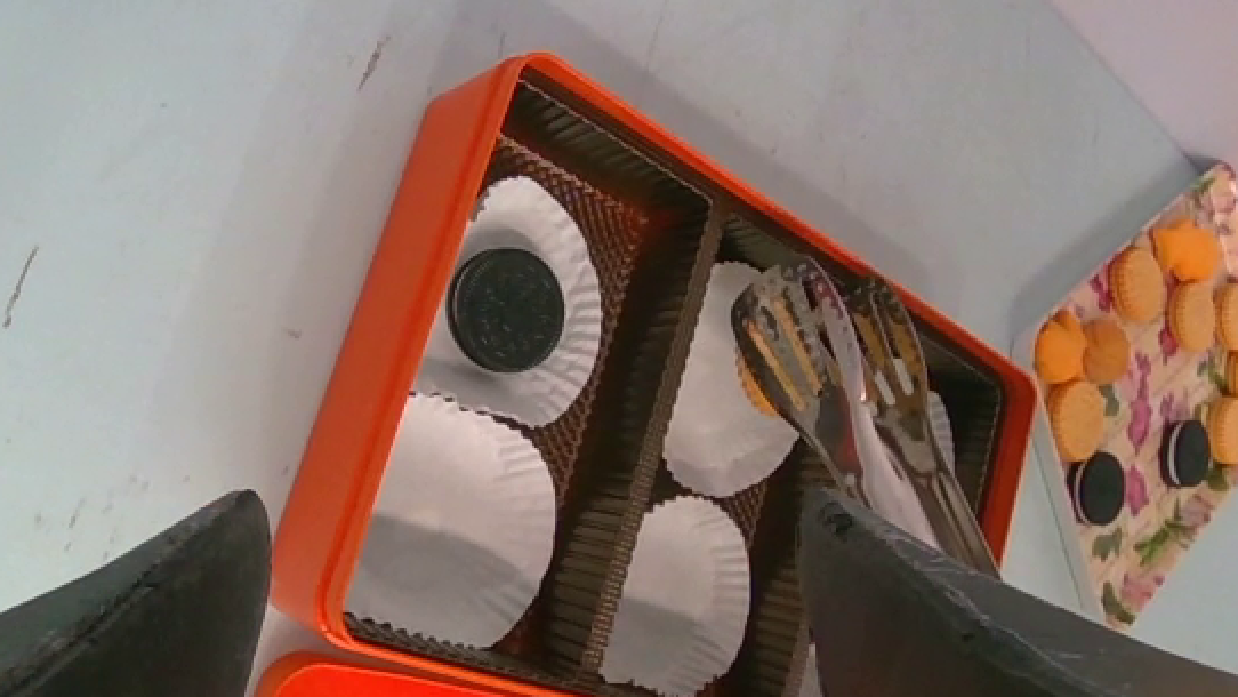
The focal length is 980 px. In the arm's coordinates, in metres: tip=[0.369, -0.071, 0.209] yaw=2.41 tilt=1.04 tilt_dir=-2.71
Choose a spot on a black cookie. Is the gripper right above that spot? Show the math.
Black cookie: at (505, 295)
Going straight down, the gripper lands at: (196, 470)
Offset right in the picture ≈ 0.107 m
Offset up in the picture ≈ 0.061 m
Picture right, in the arm's axes = (cos(yaw), sin(yaw)) = (cos(2.41), sin(2.41)) = (-0.744, 0.668)
Picture up, in the arm's axes = (-sin(yaw), cos(yaw)) = (-0.668, -0.744)
Move = offset right × picture right + offset up × picture up = 0.107 × (-0.744, 0.668) + 0.061 × (-0.668, -0.744) = (-0.120, 0.026) m
Target = tip + move = (0.369, -0.071) + (-0.120, 0.026) = (0.249, -0.045) m
Distance to move = √((-0.120)² + 0.026²) = 0.123 m
Lined up (within 0.02 m)? 0.123 ≥ 0.02, so no
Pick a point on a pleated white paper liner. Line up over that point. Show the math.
Pleated white paper liner: at (453, 563)
Going straight down, the gripper lands at: (196, 470)
Offset right in the picture ≈ 0.091 m
Offset up in the picture ≈ -0.037 m
Picture right, in the arm's axes = (cos(yaw), sin(yaw)) = (cos(2.41), sin(2.41)) = (-0.744, 0.668)
Picture up, in the arm's axes = (-sin(yaw), cos(yaw)) = (-0.668, -0.744)
Move = offset right × picture right + offset up × picture up = 0.091 × (-0.744, 0.668) + (-0.037) × (-0.668, -0.744) = (-0.043, 0.088) m
Target = tip + move = (0.369, -0.071) + (-0.043, 0.088) = (0.326, 0.017) m
Distance to move = √((-0.043)² + 0.088²) = 0.098 m
Lined up already (within 0.02 m)? 0.098 ≥ 0.02, so no
